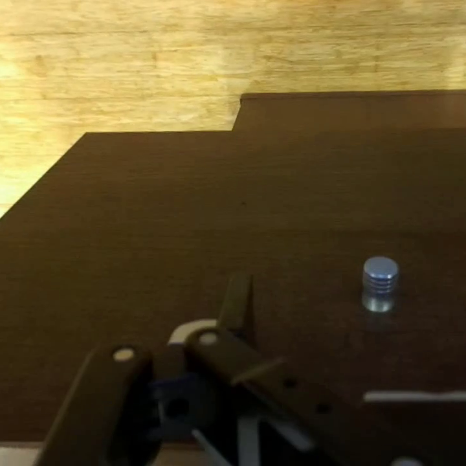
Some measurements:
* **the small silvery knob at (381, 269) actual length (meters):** 0.020
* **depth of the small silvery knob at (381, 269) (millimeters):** 166
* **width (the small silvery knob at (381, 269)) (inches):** 0.5
